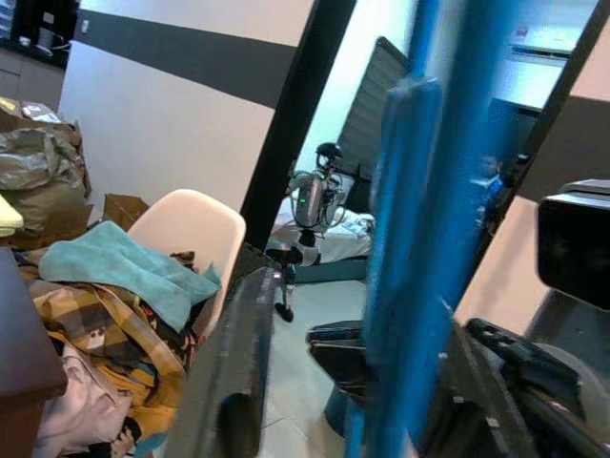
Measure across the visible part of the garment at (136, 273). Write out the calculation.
Actual span ≈ 28.5 cm
Edge pixels: (57, 242), (203, 300)
Apparent span = √((203 - 57)² + (300 - 242)²) = 157 px
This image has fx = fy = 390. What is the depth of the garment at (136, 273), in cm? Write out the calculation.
Depth = focal length · actual span / apparent span = 390 · 28.5 / 157 = 70.8 cm
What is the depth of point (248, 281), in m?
0.099
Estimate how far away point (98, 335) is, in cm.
62.8
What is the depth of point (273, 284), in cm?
9.5
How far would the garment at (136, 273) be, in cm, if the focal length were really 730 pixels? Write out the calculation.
Depth = focal length · actual span / apparent span = 730 · 28.5 / 157 = 132.5 cm
